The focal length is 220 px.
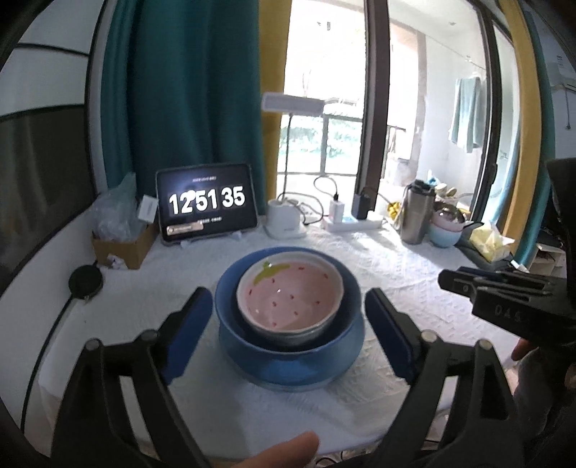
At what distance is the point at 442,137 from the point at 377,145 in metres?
2.211

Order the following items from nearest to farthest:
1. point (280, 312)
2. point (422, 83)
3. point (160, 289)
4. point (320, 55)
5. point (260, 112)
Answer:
point (280, 312) < point (160, 289) < point (260, 112) < point (320, 55) < point (422, 83)

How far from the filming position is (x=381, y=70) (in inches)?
21.83

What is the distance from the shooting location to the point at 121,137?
0.422m

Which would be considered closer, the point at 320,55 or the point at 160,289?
the point at 160,289

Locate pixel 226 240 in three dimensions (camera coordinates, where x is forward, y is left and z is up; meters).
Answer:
(0.528, 0.147, -0.020)

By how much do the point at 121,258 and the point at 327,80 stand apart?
204.7cm

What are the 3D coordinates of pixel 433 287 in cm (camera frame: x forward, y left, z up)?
(39.4, -32.1, -12.0)

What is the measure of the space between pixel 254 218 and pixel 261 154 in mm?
168

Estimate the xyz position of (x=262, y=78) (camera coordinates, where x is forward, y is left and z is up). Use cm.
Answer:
(43.8, 5.7, 37.2)

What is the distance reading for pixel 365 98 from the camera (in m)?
0.649

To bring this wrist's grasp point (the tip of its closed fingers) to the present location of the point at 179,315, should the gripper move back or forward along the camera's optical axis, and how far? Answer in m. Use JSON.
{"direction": "back", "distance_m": 0.039}

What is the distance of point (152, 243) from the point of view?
18.51 inches

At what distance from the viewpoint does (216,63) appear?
15.95 inches

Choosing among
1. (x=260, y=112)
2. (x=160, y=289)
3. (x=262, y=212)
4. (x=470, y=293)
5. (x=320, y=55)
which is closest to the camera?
(x=470, y=293)

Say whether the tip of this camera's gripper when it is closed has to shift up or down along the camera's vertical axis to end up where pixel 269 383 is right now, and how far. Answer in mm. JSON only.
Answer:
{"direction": "down", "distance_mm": 130}

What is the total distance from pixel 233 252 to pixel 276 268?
0.701 ft

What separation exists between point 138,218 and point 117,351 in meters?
0.404

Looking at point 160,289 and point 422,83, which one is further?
point 422,83

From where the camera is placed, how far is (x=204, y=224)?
1.680ft

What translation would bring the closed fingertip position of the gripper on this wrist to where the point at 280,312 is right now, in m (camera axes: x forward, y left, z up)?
(0.149, 0.008, -0.071)

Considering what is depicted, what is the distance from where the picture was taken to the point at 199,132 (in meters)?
0.504

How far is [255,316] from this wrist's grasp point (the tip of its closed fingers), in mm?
140

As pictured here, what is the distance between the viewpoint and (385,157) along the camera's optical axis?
2275 millimetres

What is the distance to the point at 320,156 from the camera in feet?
7.103

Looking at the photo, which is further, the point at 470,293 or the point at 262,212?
the point at 262,212

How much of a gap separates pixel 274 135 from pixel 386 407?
60.4cm
